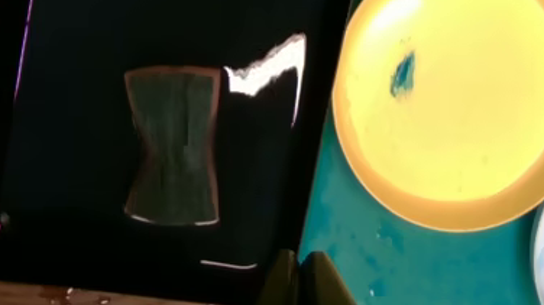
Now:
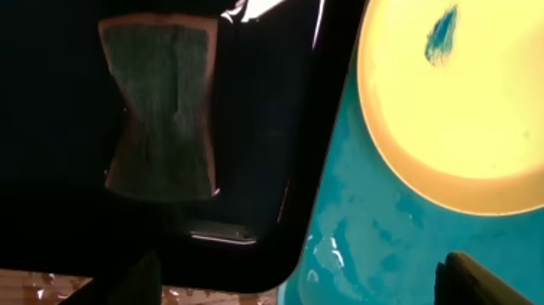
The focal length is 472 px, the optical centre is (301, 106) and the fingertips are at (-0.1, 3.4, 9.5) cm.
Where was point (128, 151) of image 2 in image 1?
[144, 179]
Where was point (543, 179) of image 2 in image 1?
[503, 200]
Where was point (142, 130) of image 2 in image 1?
[157, 161]
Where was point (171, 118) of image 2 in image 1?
[182, 150]
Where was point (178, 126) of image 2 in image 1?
[188, 157]
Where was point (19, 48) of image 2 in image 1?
[56, 97]
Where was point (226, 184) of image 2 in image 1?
[227, 212]
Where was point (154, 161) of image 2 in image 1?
[167, 186]
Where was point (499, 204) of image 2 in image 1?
[466, 222]
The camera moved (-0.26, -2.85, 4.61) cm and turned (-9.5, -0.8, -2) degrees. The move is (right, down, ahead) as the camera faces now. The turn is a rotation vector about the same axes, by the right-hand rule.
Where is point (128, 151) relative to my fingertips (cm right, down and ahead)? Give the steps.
Match in image 1: (144, 179)
Lens distortion: small
Corrected for the turn = (144, 179) rotated by (9.5, 0.8, 2) degrees = (152, 95)
Disparity in y = 95 − 151 = -56 px
Pixels from centre = 95 − 106 = -11 px
Depth = (focal length × move down − pixels from centre × move ahead) / disparity = (472 × (-2.85) − (-11) × 4.61) / (-56) = (-1345.2 − (-50.71)) / (-56) = -1294.49 / (-56) = 23.1 cm
Right of the camera = (x − centre x) × depth / focal length = (128 − 301) × 23.1 / 472 = -8.5 cm
Down from the camera = (y − centre y) × depth / focal length = (151 − 106) × 23.1 / 472 = 2.2 cm
From the fingertips = (right, down, depth) − fingertips = (-8.5, 2.2, 23.1) − (-0.1, 3.4, 9.5) = (-8.4, -1.2, 13.6) cm
Between the fingers? no
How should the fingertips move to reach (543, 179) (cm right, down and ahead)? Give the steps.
Match in image 1: (503, 200)
Lens distortion: small
Corrected for the turn = (503, 200) rotated by (9.5, 0.8, 2) degrees = (505, 128)
Disparity in y = 128 − 179 = -51 px
Pixels from centre = 128 − 106 = 22 px
Depth = (focal length × move down − pixels from centre × move ahead) / disparity = (472 × (-2.85) − 22 × 4.61) / (-51) = (-1345.2 − 101.42) / (-51) = -1446.62 / (-51) = 28.4 cm
Right of the camera ≈ 14.7 cm
Down from the camera ≈ 4.5 cm
From the fingertips = (right, down, depth) − fingertips = (14.7, 4.5, 28.4) − (-0.1, 3.4, 9.5) = (14.8, 1.1, 18.9) cm
Between the fingers? no
